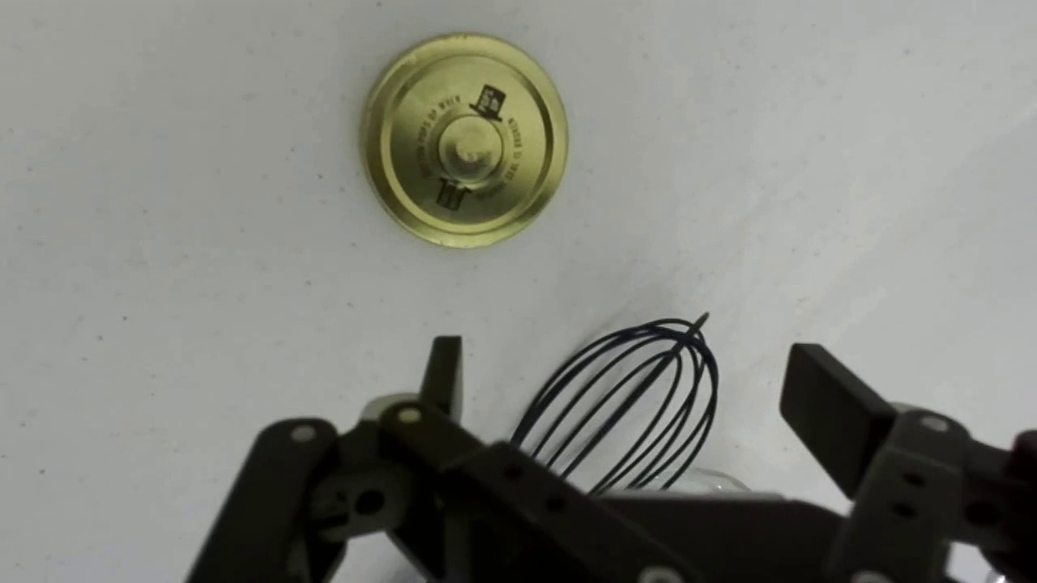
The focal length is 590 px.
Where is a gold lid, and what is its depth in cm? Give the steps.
Position in the image: (463, 128)
Edges: (418, 45), (512, 234)
Span in pixels = sqrt((512 - 418)**2 + (234 - 45)**2) = 211 px
Physical span ~ 6.4 cm
Depth = focal length * physical span / span in pixels = 590 * 6.4 / 211 = 17.9 cm
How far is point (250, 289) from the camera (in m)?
0.191
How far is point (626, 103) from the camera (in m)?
0.208
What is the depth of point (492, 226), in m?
0.197
